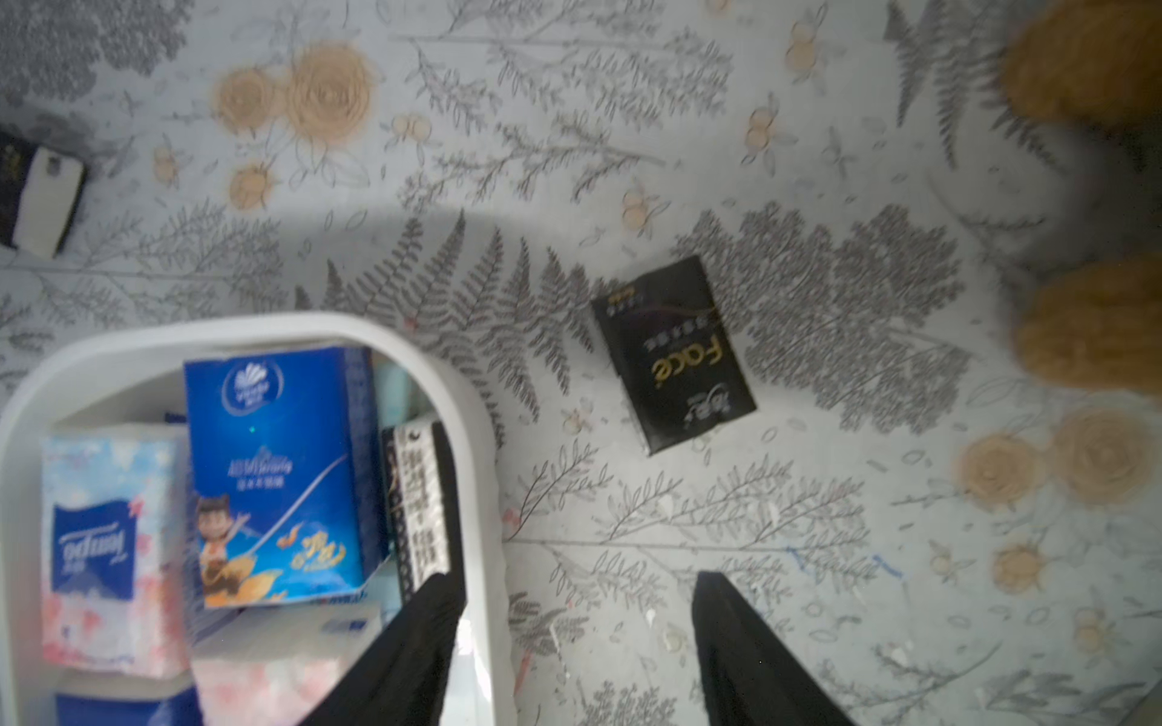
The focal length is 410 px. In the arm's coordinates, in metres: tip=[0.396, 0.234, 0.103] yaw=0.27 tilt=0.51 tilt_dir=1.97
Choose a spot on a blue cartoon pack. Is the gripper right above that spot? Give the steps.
Blue cartoon pack: at (284, 442)
Going straight down, the gripper lands at: (592, 494)
Gap right in the image ~ -0.093 m
Gap up in the image ~ 0.029 m
Image right, in the arm's axes = (cos(yaw), sin(yaw)) = (cos(0.27), sin(0.27)) = (0.964, 0.267)
Image up, in the arm's axes = (-sin(yaw), cos(yaw)) = (-0.267, 0.964)
Move = gap right * image right + gap up * image up = -0.093 * (0.964, 0.267) + 0.029 * (-0.267, 0.964) = (-0.097, 0.003) m
New position = tip + move = (0.396, 0.234) + (-0.097, 0.003) = (0.299, 0.237) m
Length of the move = sqrt((-0.097)**2 + 0.003**2) = 0.097 m
Lined up (within 0.02 m)? 0.097 >= 0.02, so no
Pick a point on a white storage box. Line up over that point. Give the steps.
White storage box: at (111, 379)
Going straight down, the gripper lands at: (592, 494)
Gap right in the image ~ -0.166 m
Gap up in the image ~ 0.047 m
Image right, in the arm's axes = (cos(yaw), sin(yaw)) = (cos(0.27), sin(0.27)) = (0.964, 0.267)
Image up, in the arm's axes = (-sin(yaw), cos(yaw)) = (-0.267, 0.964)
Move = gap right * image right + gap up * image up = -0.166 * (0.964, 0.267) + 0.047 * (-0.267, 0.964) = (-0.173, 0.001) m
New position = tip + move = (0.396, 0.234) + (-0.173, 0.001) = (0.223, 0.235) m
Length of the move = sqrt((-0.173)**2 + 0.001**2) = 0.173 m
Already lined up (within 0.02 m)? 0.173 >= 0.02, so no
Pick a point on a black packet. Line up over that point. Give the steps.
Black packet: at (659, 321)
Going straight down, the gripper lands at: (592, 494)
Gap right in the image ~ 0.027 m
Gap up in the image ~ 0.068 m
Image right, in the arm's axes = (cos(yaw), sin(yaw)) = (cos(0.27), sin(0.27)) = (0.964, 0.267)
Image up, in the arm's axes = (-sin(yaw), cos(yaw)) = (-0.267, 0.964)
Move = gap right * image right + gap up * image up = 0.027 * (0.964, 0.267) + 0.068 * (-0.267, 0.964) = (0.008, 0.073) m
New position = tip + move = (0.396, 0.234) + (0.008, 0.073) = (0.404, 0.307) m
Length of the move = sqrt(0.008**2 + 0.073**2) = 0.073 m
Already lined up (within 0.02 m)? 0.073 >= 0.02, so no
